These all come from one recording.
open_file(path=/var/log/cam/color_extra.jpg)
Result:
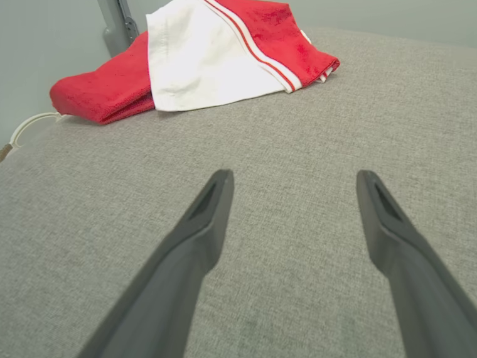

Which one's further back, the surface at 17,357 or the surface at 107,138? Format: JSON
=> {"answer": "surface at 107,138"}
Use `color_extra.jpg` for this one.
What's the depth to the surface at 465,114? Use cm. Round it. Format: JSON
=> {"answer_cm": 23}
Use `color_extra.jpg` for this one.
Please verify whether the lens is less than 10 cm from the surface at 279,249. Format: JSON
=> {"answer": false}
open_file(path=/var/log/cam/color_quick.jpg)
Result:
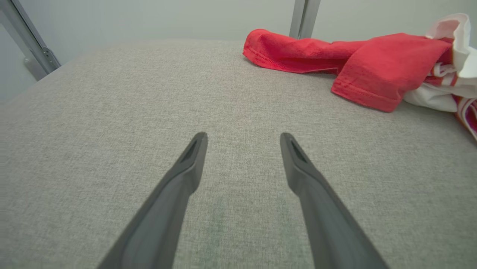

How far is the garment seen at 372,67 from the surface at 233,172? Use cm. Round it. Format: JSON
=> {"answer_cm": 18}
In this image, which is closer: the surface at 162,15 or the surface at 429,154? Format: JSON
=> {"answer": "surface at 429,154"}
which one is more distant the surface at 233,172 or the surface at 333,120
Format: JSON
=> {"answer": "surface at 333,120"}
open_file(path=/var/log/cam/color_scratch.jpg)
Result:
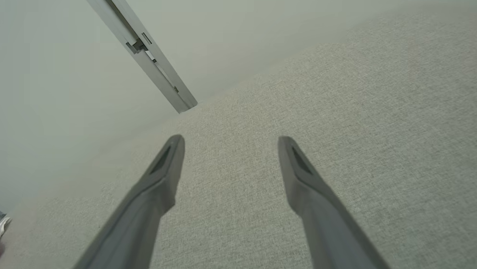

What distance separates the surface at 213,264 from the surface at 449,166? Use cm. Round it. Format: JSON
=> {"answer_cm": 19}
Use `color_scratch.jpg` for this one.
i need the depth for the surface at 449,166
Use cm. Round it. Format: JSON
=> {"answer_cm": 17}
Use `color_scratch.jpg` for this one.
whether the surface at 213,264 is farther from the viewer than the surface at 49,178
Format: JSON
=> {"answer": false}
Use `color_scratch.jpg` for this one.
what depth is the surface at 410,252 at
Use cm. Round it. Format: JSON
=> {"answer_cm": 15}
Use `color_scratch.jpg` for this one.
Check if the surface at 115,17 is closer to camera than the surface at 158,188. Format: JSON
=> {"answer": false}
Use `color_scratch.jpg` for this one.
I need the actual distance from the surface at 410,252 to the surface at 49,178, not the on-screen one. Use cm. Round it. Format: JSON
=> {"answer_cm": 112}
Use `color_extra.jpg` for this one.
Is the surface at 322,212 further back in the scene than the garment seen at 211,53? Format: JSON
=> {"answer": false}
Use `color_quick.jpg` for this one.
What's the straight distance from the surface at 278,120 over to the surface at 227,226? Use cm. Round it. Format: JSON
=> {"answer_cm": 12}
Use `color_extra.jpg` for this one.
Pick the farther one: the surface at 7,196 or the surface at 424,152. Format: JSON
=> {"answer": "surface at 7,196"}
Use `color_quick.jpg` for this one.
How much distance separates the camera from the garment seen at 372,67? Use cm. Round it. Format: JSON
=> {"answer_cm": 19}
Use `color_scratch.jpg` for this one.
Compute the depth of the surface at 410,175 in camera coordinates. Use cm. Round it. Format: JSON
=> {"answer_cm": 18}
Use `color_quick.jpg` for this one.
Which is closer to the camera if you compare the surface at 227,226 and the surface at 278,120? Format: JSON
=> {"answer": "surface at 227,226"}
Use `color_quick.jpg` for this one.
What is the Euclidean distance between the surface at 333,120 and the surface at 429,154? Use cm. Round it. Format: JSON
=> {"answer_cm": 9}
